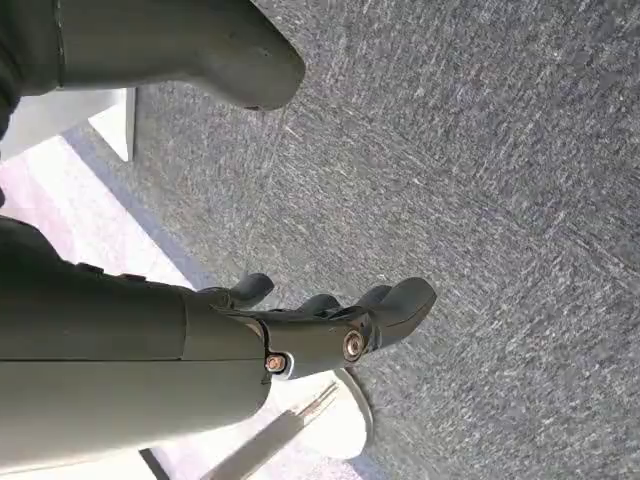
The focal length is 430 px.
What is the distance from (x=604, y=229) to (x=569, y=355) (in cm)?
19.6

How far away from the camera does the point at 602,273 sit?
1.837 feet

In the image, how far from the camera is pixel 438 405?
0.830 m

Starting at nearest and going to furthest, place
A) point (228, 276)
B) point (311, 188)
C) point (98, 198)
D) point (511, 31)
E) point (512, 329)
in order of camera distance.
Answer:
point (511, 31) → point (512, 329) → point (311, 188) → point (228, 276) → point (98, 198)

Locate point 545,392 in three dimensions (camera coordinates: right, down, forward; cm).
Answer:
(34.7, 23.5, 66.7)

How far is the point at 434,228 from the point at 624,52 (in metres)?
0.342

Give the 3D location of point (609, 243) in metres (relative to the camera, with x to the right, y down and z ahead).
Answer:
(0.363, 0.004, 0.545)

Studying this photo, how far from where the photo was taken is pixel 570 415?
0.650 m

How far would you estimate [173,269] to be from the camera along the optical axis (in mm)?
1356

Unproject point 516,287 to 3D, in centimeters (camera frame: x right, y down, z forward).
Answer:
(29.4, 7.1, 65.2)

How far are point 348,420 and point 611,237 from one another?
0.711m

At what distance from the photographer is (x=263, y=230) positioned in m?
1.008

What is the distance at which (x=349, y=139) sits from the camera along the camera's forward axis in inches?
29.98

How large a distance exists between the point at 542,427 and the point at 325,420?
54.9 cm

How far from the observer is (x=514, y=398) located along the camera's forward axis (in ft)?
2.326

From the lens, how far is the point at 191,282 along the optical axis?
4.293 ft

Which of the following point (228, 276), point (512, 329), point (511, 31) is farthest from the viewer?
point (228, 276)

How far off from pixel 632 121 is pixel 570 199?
112 millimetres

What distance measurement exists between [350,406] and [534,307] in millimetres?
522

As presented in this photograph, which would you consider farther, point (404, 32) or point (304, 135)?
point (304, 135)

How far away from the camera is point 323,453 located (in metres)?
1.136

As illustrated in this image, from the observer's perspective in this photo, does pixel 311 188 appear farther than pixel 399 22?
Yes

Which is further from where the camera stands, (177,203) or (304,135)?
(177,203)
